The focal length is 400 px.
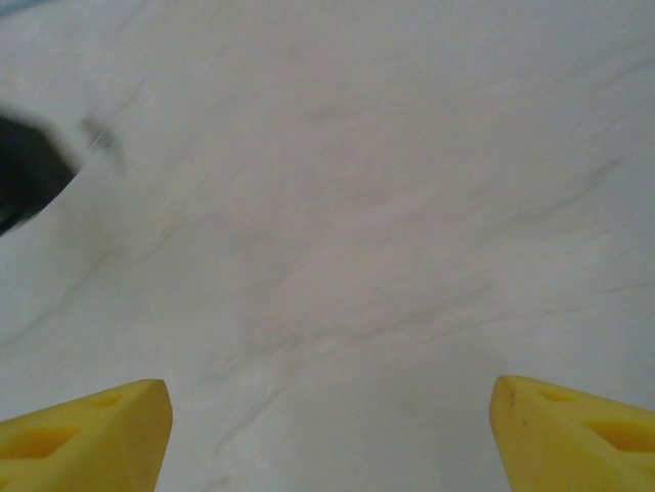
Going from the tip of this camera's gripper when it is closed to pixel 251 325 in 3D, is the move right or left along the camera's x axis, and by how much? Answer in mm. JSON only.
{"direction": "left", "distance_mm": 49}

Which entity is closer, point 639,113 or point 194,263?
point 639,113

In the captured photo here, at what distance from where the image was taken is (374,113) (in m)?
0.272

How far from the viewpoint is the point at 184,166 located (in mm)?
310

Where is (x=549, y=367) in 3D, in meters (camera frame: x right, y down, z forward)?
(0.120, 0.064, 0.212)

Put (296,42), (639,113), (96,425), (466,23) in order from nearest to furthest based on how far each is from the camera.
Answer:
1. (96,425)
2. (639,113)
3. (466,23)
4. (296,42)

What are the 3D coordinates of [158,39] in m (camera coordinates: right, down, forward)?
(-0.143, -0.181, 0.347)

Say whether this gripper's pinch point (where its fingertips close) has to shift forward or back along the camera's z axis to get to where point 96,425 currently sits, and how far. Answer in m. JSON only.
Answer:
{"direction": "back", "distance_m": 0.023}

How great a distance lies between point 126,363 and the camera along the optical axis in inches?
11.37

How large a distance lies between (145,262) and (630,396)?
0.312 metres

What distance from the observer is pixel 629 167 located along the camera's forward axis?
0.220 meters

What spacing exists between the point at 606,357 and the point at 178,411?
25.7cm

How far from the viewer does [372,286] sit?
248 millimetres

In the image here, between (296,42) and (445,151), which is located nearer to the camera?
(445,151)

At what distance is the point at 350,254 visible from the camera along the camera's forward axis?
256mm

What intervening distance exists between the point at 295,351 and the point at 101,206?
0.204m

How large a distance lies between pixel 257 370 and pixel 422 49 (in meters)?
0.240

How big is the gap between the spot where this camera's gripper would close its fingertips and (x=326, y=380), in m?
0.159

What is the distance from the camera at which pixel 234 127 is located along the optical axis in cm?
30.4

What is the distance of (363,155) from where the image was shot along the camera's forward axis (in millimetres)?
268

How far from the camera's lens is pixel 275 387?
0.830 ft

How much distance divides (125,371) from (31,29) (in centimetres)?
36.3

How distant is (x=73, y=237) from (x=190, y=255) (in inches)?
4.61

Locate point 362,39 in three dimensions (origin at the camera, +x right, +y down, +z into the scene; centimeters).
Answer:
(2.9, -14.9, 28.7)

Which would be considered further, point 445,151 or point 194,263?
point 194,263

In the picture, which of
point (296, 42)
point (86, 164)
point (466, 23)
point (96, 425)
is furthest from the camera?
point (86, 164)

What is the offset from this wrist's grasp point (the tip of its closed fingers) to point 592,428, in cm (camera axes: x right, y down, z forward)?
(4.5, -0.4, -2.4)
